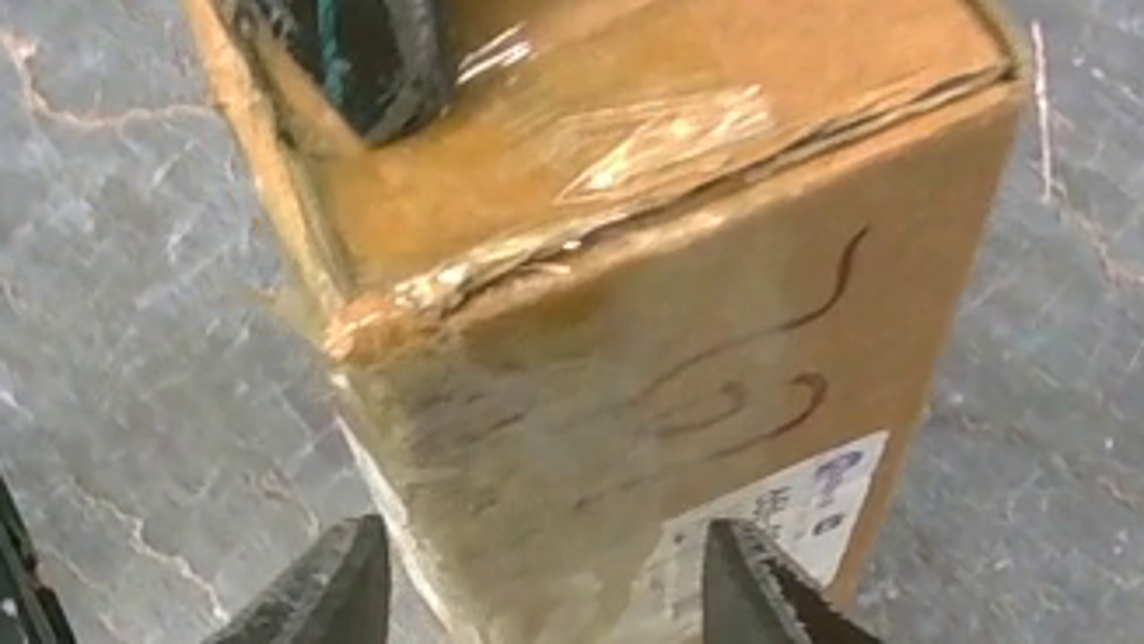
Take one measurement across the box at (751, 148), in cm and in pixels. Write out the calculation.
Real span ~ 7.4 cm
Opposite edges: (337, 388), (991, 10)
Apparent span = sqrt((991 - 337)**2 + (388 - 10)**2) = 755 px
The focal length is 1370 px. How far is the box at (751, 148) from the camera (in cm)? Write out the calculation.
Depth = focal length * real span / apparent span = 1370 * 7.4 / 755 = 13.4 cm
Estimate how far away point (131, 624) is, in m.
0.359
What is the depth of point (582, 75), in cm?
13.8
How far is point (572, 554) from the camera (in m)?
0.182
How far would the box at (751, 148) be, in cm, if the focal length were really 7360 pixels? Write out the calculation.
Depth = focal length * real span / apparent span = 7360 * 7.4 / 755 = 72.1 cm
